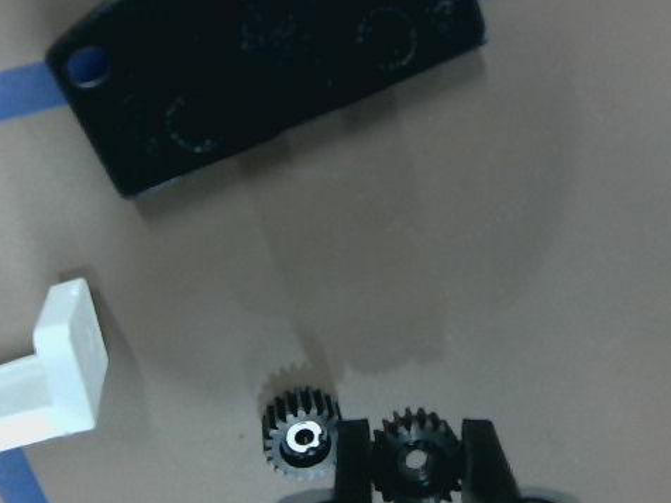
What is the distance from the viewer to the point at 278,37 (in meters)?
0.138

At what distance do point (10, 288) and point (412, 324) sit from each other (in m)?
0.098

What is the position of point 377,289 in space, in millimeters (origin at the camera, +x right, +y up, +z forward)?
(11, -10, 170)

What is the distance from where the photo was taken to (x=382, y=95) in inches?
6.08

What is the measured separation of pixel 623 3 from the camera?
15.6 centimetres

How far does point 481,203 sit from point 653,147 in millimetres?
49

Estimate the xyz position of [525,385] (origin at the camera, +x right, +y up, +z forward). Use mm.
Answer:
(54, -38, 186)

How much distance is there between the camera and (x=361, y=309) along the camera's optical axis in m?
0.171

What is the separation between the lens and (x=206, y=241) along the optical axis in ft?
0.523

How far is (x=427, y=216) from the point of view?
16.6 cm

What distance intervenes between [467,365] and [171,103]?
0.104 m

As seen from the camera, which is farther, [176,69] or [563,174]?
[563,174]

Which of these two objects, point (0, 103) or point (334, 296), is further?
point (334, 296)

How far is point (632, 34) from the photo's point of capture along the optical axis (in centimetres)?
15.9

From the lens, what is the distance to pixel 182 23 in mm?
135

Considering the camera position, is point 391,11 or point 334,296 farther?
point 334,296

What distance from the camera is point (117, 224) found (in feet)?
0.509

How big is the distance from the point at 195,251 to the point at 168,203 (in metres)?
0.013

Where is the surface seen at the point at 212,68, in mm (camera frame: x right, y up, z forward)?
(-26, 39, 138)
